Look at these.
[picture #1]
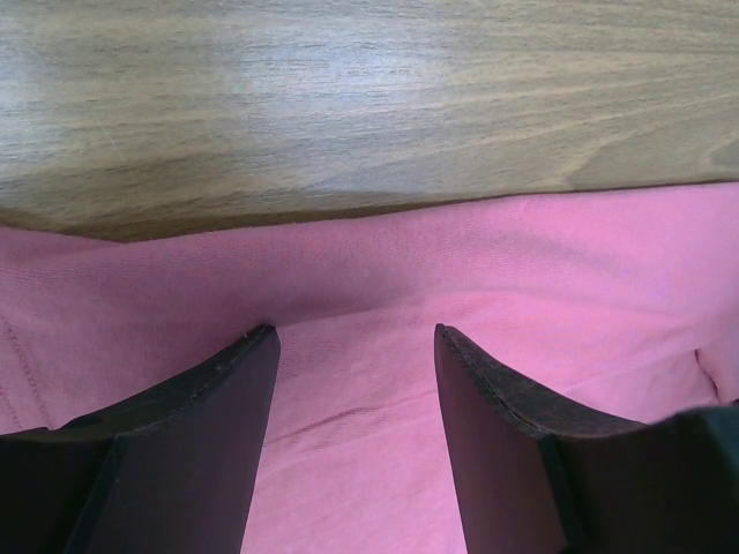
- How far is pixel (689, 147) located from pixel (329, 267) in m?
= 0.198
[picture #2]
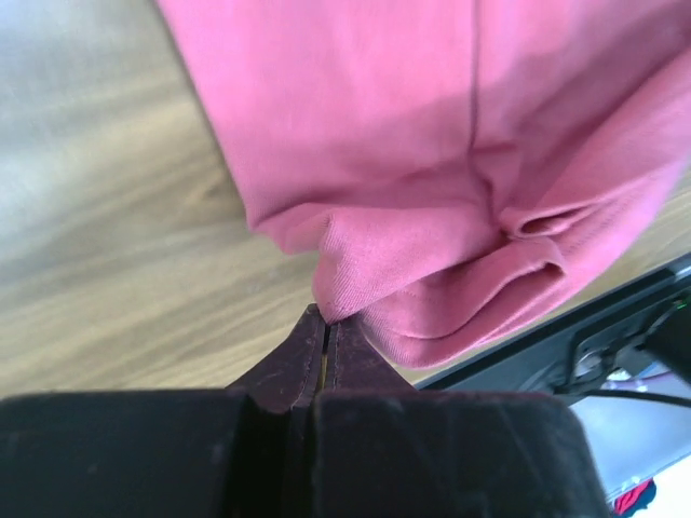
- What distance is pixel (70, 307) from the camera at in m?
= 0.166
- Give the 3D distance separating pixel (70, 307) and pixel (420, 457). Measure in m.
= 0.179
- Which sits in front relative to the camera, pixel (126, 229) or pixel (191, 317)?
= pixel (126, 229)
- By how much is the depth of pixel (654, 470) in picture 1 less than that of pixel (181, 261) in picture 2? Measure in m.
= 0.135
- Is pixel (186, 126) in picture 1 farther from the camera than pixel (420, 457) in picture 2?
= Yes
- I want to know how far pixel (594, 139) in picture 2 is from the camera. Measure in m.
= 0.179
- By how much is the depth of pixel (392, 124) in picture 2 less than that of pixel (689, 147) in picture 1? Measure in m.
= 0.051
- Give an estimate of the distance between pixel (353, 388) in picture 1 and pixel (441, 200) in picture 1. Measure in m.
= 0.081
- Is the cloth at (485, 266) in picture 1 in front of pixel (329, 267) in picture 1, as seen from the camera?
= No
